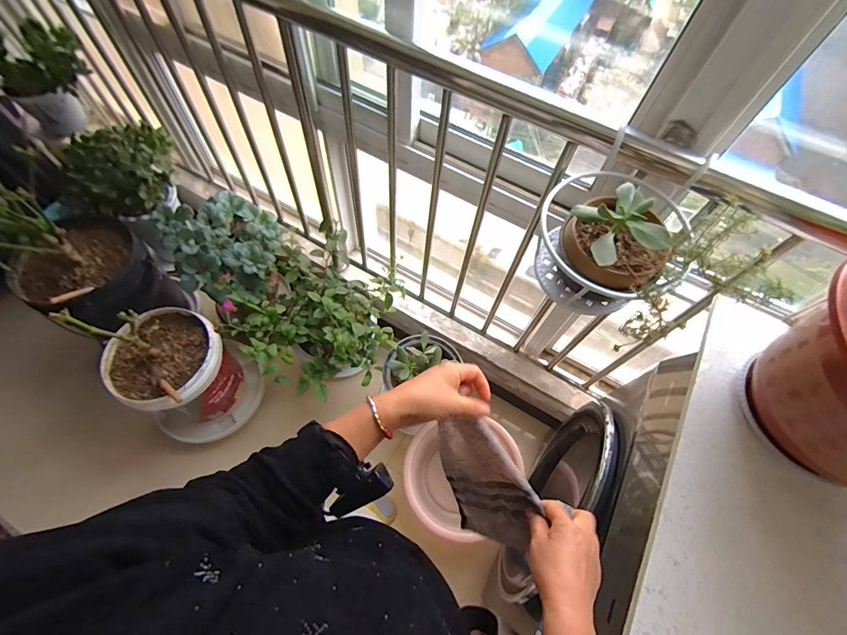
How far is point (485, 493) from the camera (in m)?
0.551
